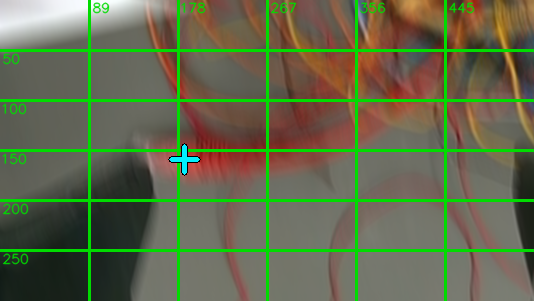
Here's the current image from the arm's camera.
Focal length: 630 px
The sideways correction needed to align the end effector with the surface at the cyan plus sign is 6.7 cm left.
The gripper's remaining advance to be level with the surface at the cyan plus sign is 7.9 cm.
